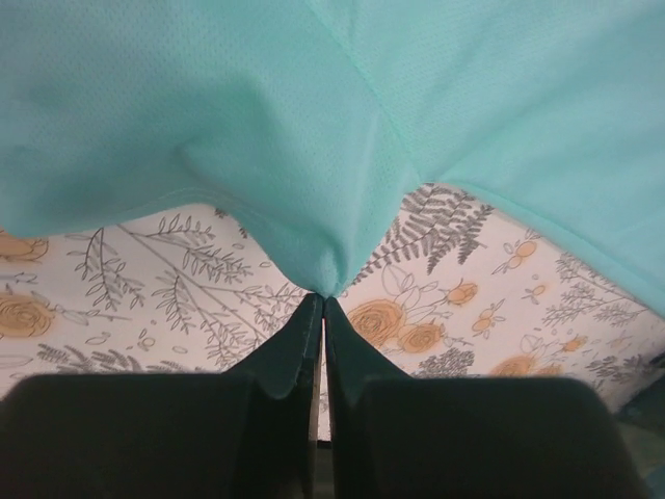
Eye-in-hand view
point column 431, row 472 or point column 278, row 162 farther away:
point column 278, row 162
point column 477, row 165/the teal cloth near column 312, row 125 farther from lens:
point column 477, row 165
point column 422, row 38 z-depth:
14.8 cm
